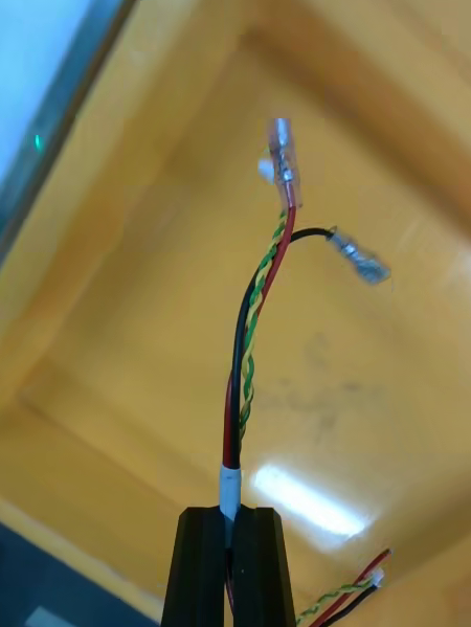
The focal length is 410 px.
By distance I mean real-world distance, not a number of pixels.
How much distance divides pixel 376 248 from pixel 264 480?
16.9 cm

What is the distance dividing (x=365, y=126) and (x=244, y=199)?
67mm

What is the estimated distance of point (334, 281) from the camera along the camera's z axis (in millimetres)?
225

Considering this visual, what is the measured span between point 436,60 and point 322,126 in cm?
7.3

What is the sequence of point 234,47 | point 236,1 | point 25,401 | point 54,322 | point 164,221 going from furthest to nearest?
point 25,401, point 54,322, point 164,221, point 234,47, point 236,1

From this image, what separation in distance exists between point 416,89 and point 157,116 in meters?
0.099

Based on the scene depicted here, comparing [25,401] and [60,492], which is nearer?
[60,492]

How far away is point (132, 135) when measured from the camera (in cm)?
16.0

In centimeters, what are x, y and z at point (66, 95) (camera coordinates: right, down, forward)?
(-8.2, -10.6, 20.0)

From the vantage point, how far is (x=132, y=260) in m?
0.235

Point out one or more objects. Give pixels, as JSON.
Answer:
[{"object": "cable", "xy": [236, 384]}]

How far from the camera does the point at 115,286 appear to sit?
0.242 m

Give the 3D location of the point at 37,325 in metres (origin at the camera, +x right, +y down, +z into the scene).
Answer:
(-0.112, 0.007, 0.231)

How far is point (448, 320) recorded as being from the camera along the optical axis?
0.225m

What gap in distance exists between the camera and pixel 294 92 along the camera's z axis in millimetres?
195

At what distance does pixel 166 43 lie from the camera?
138 millimetres

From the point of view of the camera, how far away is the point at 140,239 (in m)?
0.230

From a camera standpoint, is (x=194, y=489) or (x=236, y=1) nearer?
(x=236, y=1)
